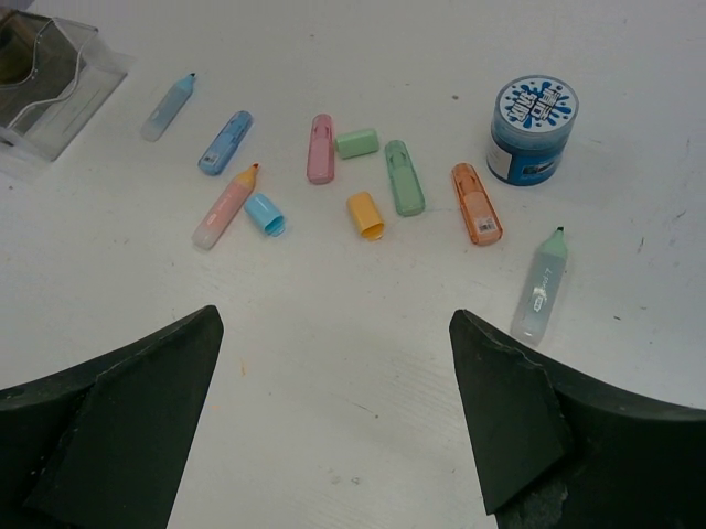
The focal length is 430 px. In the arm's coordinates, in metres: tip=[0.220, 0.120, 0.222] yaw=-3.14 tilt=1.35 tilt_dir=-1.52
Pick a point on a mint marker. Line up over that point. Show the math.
Mint marker: pixel (545, 276)
Going straight down, the gripper lands at: (395, 410)
Gap right in the image ≈ 0.125 m
Gap up in the image ≈ 0.098 m
Image right, in the arm's axes = (cos(yaw), sin(yaw)) = (cos(-3.14), sin(-3.14)) = (-1.000, -0.002)
Image up, in the arm's axes = (-sin(yaw), cos(yaw)) = (0.002, -1.000)
Move = gap right × image right + gap up × image up = 0.125 × (-1.000, -0.002) + 0.098 × (0.002, -1.000) = (-0.125, -0.098) m
Target = tip + move = (0.220, 0.120) + (-0.125, -0.098) = (0.095, 0.022) m
Distance to move = √((-0.125)² + (-0.098)²) = 0.159 m
Already lined up (within 0.02 m)? 0.159 ≥ 0.02, so no
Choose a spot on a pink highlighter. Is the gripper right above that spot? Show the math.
Pink highlighter: pixel (320, 168)
Going straight down, the gripper lands at: (395, 410)
Gap right in the image ≈ -0.064 m
Gap up in the image ≈ 0.229 m
Image right, in the arm's axes = (cos(yaw), sin(yaw)) = (cos(-3.14), sin(-3.14)) = (-1.000, -0.002)
Image up, in the arm's axes = (-sin(yaw), cos(yaw)) = (0.002, -1.000)
Move = gap right × image right + gap up × image up = -0.064 × (-1.000, -0.002) + 0.229 × (0.002, -1.000) = (0.064, -0.229) m
Target = tip + move = (0.220, 0.120) + (0.064, -0.229) = (0.284, -0.109) m
Distance to move = √(0.064² + (-0.229)²) = 0.238 m
Lined up (within 0.02 m)? 0.238 ≥ 0.02, so no
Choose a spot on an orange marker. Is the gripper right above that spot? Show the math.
Orange marker: pixel (483, 226)
Going straight down, the gripper lands at: (395, 410)
Gap right in the image ≈ 0.083 m
Gap up in the image ≈ 0.148 m
Image right, in the arm's axes = (cos(yaw), sin(yaw)) = (cos(-3.14), sin(-3.14)) = (-1.000, -0.002)
Image up, in the arm's axes = (-sin(yaw), cos(yaw)) = (0.002, -1.000)
Move = gap right × image right + gap up × image up = 0.083 × (-1.000, -0.002) + 0.148 × (0.002, -1.000) = (-0.083, -0.148) m
Target = tip + move = (0.220, 0.120) + (-0.083, -0.148) = (0.137, -0.028) m
Distance to move = √((-0.083)² + (-0.148)²) = 0.170 m
Lined up (within 0.02 m)? 0.170 ≥ 0.02, so no
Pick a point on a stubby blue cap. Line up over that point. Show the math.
Stubby blue cap: pixel (263, 212)
Going straight down, the gripper lands at: (395, 410)
Gap right in the image ≈ -0.117 m
Gap up in the image ≈ 0.180 m
Image right, in the arm's axes = (cos(yaw), sin(yaw)) = (cos(-3.14), sin(-3.14)) = (-1.000, -0.002)
Image up, in the arm's axes = (-sin(yaw), cos(yaw)) = (0.002, -1.000)
Move = gap right × image right + gap up × image up = -0.117 × (-1.000, -0.002) + 0.180 × (0.002, -1.000) = (0.117, -0.180) m
Target = tip + move = (0.220, 0.120) + (0.117, -0.180) = (0.337, -0.060) m
Distance to move = √(0.117² + (-0.180)²) = 0.215 m
Already lined up (within 0.02 m)? 0.215 ≥ 0.02, so no
